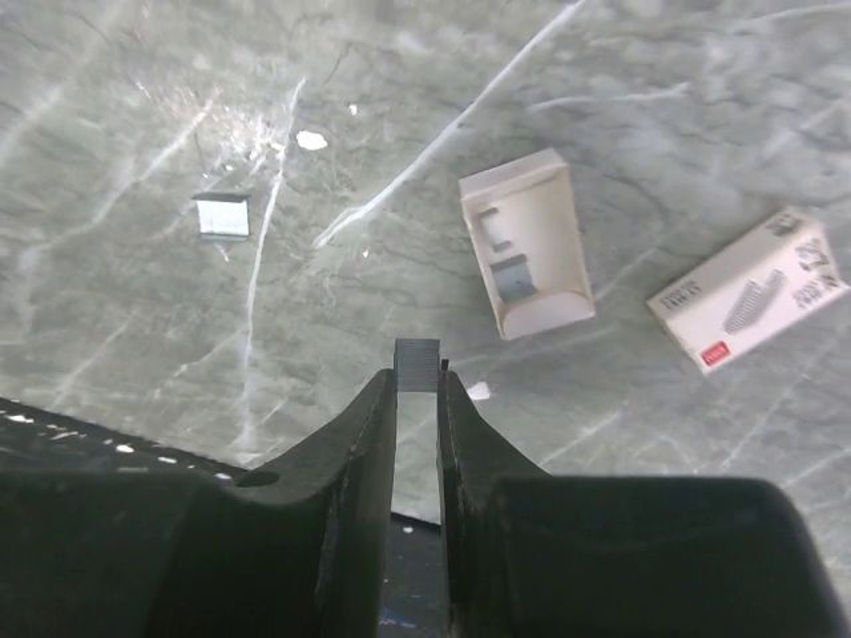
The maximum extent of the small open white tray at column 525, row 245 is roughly six centimetres.
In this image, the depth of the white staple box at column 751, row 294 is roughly sixteen centimetres.
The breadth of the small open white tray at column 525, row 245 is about three centimetres.
